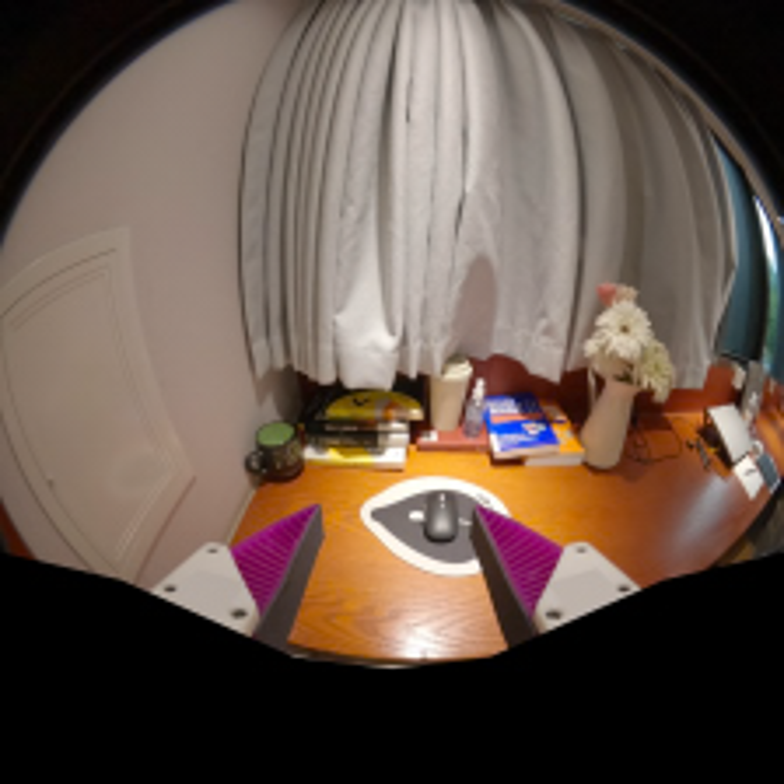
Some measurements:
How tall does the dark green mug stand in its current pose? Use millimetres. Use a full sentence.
The dark green mug stands 100 millimeters high.
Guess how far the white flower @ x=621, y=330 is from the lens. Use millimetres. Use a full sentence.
Measured from the camera, the white flower @ x=621, y=330 is 423 millimeters away.
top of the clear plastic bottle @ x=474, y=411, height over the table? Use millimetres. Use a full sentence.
The top of the clear plastic bottle @ x=474, y=411 is 149 millimeters above the table.
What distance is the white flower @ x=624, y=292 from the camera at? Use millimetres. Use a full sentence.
Seen from the camera, the white flower @ x=624, y=292 lies at a depth of 428 millimeters.
